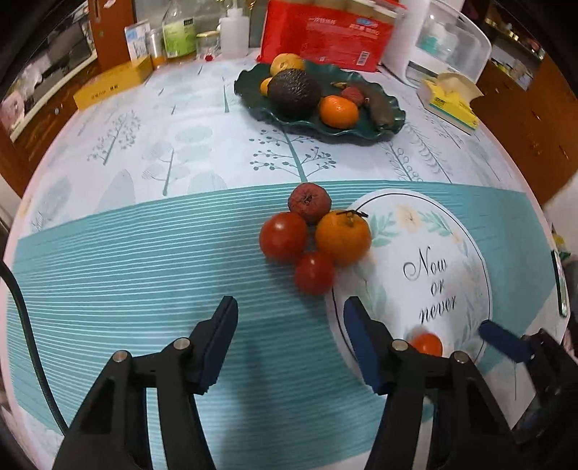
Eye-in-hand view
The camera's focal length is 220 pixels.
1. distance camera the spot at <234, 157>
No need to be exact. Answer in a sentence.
Relative to the camera, the spot at <234, 157> sits at a depth of 0.20 metres.
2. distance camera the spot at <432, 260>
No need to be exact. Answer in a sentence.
Relative to the camera, the spot at <432, 260> sits at a depth of 0.17 metres.
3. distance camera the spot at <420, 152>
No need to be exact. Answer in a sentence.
Relative to the camera, the spot at <420, 152> sits at a depth of 0.24 metres.
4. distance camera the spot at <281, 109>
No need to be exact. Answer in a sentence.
Relative to the camera, the spot at <281, 109> sits at a depth of 0.21 metres.
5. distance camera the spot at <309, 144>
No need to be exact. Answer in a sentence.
Relative to the camera, the spot at <309, 144> sits at a depth of 0.22 metres.
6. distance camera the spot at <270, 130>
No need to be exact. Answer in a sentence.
Relative to the camera, the spot at <270, 130> sits at a depth of 0.22 metres.
